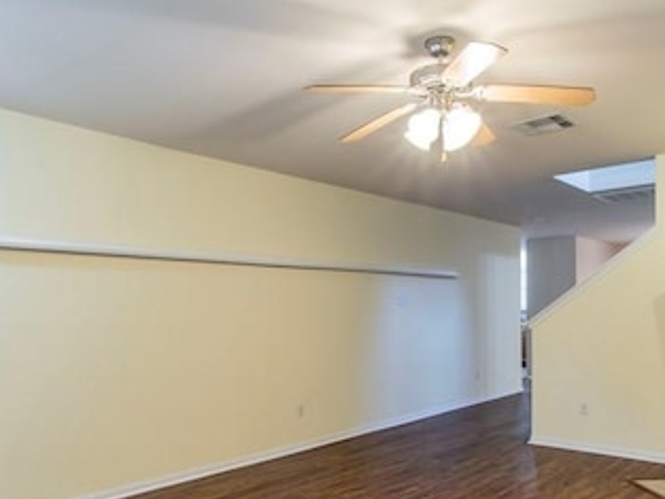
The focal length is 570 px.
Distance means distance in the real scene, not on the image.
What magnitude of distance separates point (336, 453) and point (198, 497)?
1602 mm

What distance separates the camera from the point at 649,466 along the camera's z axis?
4476 mm

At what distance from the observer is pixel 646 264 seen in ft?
15.8

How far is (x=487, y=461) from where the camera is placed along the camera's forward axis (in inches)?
187

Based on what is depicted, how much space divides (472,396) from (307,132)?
16.1 ft

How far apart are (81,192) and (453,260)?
4.77m

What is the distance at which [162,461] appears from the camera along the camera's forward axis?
423cm

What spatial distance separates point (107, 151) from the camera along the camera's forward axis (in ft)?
13.9

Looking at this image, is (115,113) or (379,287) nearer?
(115,113)

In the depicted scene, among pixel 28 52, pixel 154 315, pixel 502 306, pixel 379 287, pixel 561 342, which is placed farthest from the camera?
pixel 502 306

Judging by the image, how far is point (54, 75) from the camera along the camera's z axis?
3.25 metres

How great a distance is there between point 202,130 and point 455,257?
4.29 meters

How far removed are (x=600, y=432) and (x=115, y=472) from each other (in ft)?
13.6

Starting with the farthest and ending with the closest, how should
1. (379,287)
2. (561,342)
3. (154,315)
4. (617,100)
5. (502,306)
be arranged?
(502,306) → (379,287) → (561,342) → (154,315) → (617,100)

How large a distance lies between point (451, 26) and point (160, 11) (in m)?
1.27

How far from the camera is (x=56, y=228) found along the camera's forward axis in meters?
3.91

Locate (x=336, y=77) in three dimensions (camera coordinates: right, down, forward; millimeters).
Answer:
(31, -920, 3267)

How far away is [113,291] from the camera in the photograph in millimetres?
4152

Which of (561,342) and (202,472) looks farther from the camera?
(561,342)

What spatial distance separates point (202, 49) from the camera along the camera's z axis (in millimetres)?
2936

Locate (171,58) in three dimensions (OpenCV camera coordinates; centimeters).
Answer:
(-81, -94, 304)

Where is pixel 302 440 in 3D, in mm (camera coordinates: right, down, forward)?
(-282, 1876, 5321)

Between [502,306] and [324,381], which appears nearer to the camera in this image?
[324,381]
